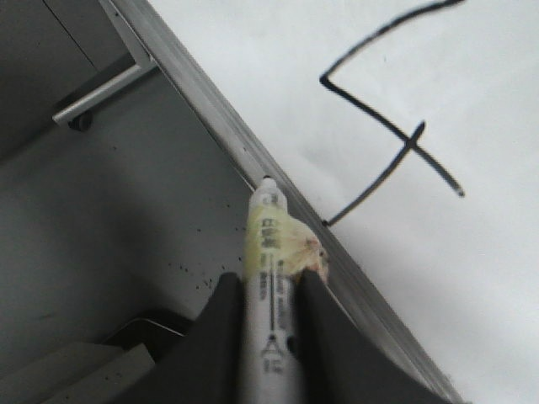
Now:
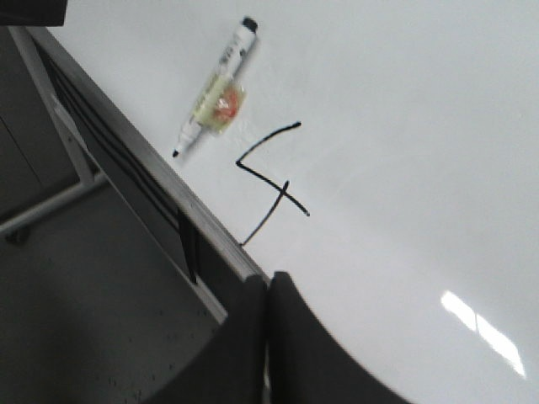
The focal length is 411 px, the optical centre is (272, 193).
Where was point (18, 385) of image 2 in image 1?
[97, 270]
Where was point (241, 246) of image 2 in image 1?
[326, 225]
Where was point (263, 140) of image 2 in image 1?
[376, 35]
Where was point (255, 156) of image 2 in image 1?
[358, 68]
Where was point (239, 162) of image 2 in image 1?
[326, 77]
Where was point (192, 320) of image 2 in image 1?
hidden
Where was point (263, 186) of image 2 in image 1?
[370, 128]
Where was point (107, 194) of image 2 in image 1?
[165, 76]
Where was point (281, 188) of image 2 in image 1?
[408, 135]
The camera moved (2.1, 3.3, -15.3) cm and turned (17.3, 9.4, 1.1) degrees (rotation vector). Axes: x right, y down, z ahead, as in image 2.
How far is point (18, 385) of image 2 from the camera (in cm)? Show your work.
In image 1: (97, 270)
Lens distortion: small
With the camera's turn undone = (97, 270) rotated by (-17.3, -9.4, -1.1) degrees = (-15, 432)
Disparity in y = 432 − 385 = 47 px
Pixels from centre = 432 − 193 = 239 px
Depth = (focal length × move down − pixels from centre × move ahead) / disparity = (411 × 3.3 − 239 × (-15.3)) / 47 = (1356.3 − (-3656.7)) / 47 = 5013 / 47 = 106.7 cm
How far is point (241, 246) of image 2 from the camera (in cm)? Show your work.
In image 1: (326, 225)
Lens distortion: small
With the camera's turn undone = (326, 225) rotated by (-17.3, -9.4, -1.1) degrees = (261, 356)
Disparity in y = 356 − 246 = 110 px
Pixels from centre = 356 − 193 = 163 px
Depth = (focal length × move down − pixels from centre × move ahead) / disparity = (411 × 3.3 − 163 × (-15.3)) / 110 = (1356.3 − (-2493.9)) / 110 = 3850.2 / 110 = 35.0 cm
